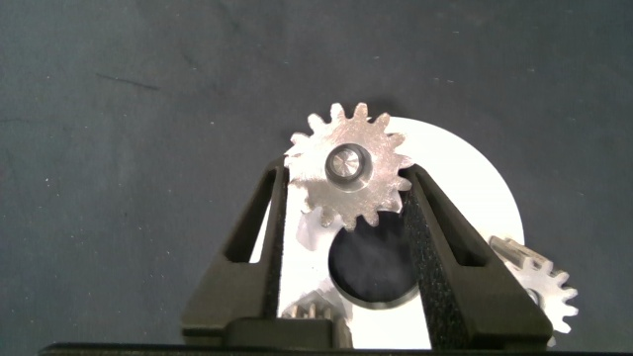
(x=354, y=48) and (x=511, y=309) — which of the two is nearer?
(x=511, y=309)

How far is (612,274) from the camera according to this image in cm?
16.6

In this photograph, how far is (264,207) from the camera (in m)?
0.099

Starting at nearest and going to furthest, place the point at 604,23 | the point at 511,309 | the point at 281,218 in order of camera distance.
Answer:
the point at 511,309, the point at 281,218, the point at 604,23

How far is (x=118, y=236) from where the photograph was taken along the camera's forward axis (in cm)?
16.6

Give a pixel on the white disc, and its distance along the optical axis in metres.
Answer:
(475, 188), 0.153 metres

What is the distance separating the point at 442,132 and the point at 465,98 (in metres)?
0.023

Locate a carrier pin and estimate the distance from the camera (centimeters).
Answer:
[344, 164], 11.0 centimeters

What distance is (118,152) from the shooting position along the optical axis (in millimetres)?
160

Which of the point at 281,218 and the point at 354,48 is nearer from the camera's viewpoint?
the point at 281,218

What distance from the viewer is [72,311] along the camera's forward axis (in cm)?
17.1

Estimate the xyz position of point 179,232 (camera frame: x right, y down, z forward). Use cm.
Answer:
(-7.0, 2.8, 16.5)

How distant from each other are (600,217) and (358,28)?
0.156 meters

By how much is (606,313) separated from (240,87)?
0.223 m

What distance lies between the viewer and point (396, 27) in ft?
0.500

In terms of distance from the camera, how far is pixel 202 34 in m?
0.153

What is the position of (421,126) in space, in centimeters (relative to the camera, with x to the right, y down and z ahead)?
(4.9, -2.4, 15.0)

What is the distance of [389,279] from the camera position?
0.542ft

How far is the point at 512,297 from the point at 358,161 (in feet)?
0.193
